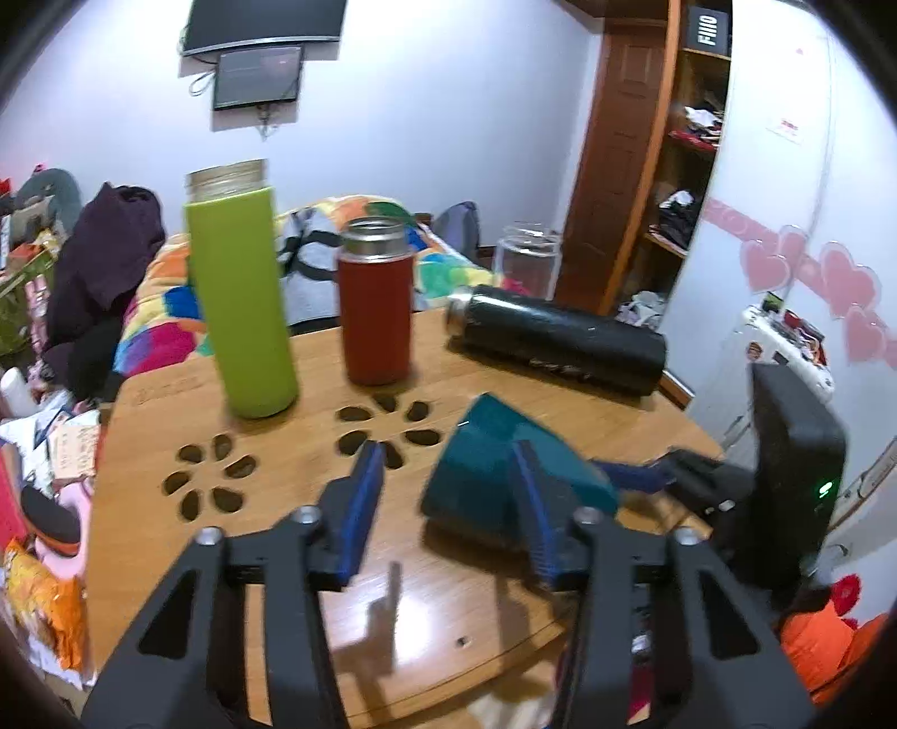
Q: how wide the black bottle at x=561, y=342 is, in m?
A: Around 0.057 m
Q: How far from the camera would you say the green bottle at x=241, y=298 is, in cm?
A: Around 18.5 cm
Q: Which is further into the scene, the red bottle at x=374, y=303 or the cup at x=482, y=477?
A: The red bottle
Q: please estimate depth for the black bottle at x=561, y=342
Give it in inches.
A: Around 11.4 in
